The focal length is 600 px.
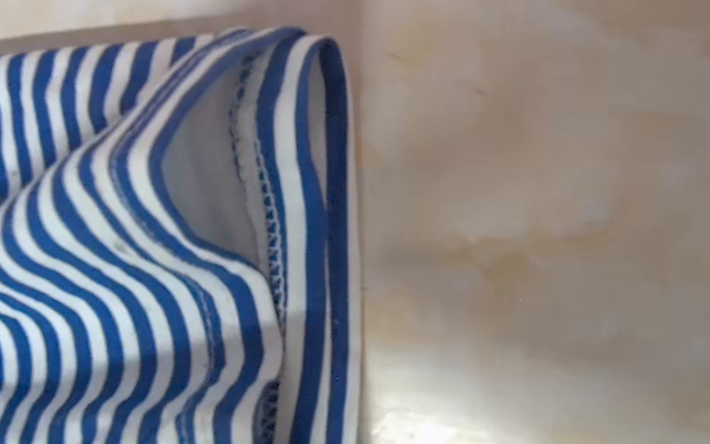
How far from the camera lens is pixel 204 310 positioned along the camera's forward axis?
131 millimetres

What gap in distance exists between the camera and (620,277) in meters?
0.118

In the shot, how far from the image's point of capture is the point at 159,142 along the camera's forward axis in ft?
0.366

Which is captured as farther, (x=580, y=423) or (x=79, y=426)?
(x=79, y=426)

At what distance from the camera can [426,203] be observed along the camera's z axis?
0.123 m

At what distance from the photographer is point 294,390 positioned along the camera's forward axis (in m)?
0.131

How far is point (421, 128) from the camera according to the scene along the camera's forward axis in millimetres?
121

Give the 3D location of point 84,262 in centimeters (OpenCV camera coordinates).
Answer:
(-6.2, 0.8, 13.1)

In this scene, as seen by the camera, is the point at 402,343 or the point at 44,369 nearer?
the point at 402,343

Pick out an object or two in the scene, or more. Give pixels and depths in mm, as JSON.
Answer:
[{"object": "folded hem", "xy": [310, 248], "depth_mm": 125}]

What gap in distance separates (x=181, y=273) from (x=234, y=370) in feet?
0.076

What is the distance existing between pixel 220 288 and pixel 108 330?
34 mm

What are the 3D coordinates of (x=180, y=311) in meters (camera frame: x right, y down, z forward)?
(-0.040, 0.019, 0.133)

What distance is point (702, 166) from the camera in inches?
4.37

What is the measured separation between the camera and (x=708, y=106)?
109 millimetres

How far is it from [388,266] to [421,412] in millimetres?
29

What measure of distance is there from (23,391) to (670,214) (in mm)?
154
